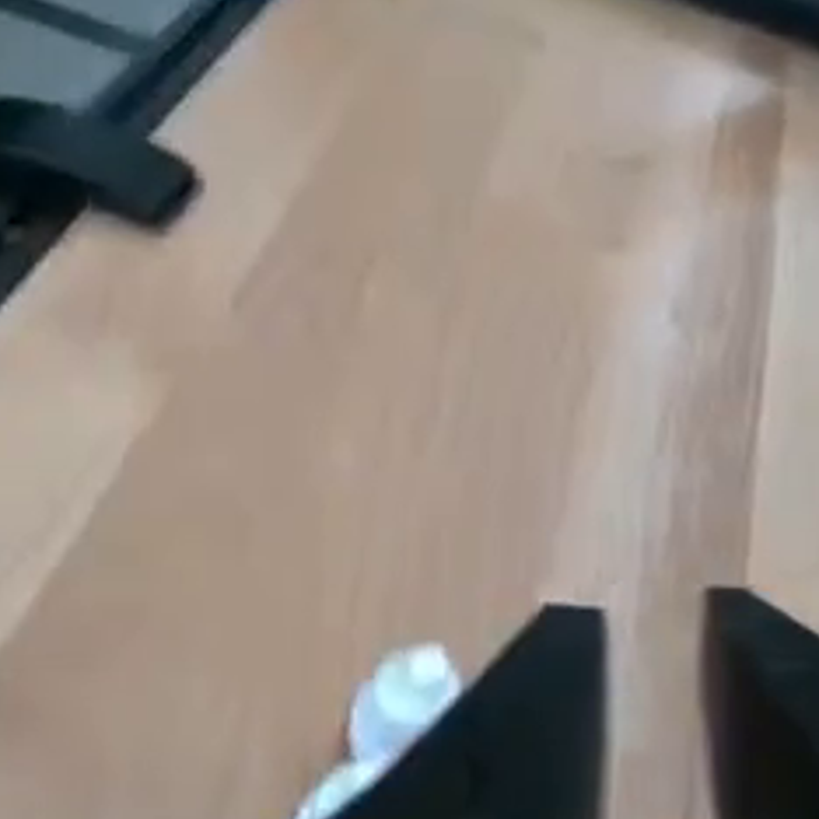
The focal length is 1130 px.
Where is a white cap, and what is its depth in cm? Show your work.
Pixel: (411, 691)
Endpoints: (350, 748), (447, 651)
Size in pixels = sqrt((447 - 350)^2 + (748 - 651)^2) = 137 px
True size ≈ 2.1 cm
Distance from the camera = focal length * true size / size in pixels = 1130 * 2.1 / 137 = 17.3 cm
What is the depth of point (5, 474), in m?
0.231
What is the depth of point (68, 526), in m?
0.227
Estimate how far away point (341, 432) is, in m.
0.264
